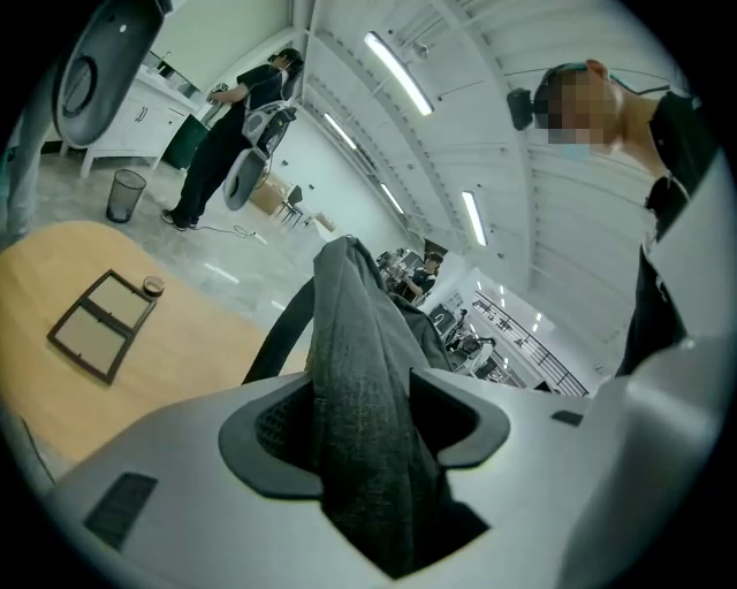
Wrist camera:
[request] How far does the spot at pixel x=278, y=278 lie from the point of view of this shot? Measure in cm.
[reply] It's 163.4cm away.
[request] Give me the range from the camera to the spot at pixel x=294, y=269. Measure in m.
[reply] Estimated at 2.094m.
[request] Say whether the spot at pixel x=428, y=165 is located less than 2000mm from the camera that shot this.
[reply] No.
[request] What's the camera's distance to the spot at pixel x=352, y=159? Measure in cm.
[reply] Approximately 419.9cm.
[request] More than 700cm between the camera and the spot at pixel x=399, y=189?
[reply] No.
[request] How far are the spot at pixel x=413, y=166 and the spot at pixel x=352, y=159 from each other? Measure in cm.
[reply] They're about 213.3cm apart.
